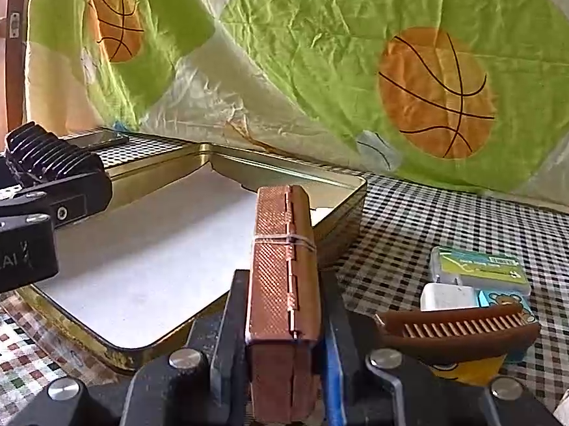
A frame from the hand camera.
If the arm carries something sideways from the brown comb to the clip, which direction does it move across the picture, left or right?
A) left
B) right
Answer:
A
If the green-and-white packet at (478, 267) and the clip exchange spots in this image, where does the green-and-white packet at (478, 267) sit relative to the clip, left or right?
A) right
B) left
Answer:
B
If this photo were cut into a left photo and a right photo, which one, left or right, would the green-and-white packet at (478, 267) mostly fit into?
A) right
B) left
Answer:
A
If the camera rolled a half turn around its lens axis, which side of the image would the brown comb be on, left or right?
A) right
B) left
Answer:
B
